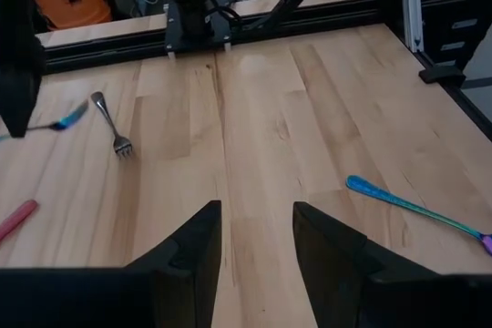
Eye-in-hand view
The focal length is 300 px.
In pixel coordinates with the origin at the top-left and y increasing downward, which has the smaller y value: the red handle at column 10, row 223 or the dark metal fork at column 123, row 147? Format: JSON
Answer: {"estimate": "the dark metal fork"}
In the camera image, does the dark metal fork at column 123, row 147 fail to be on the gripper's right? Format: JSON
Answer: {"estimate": "yes"}
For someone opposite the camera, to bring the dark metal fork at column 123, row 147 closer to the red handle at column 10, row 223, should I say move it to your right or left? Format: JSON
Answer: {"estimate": "right"}
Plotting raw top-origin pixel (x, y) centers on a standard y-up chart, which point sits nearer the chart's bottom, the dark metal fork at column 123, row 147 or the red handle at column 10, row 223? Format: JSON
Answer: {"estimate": "the dark metal fork"}
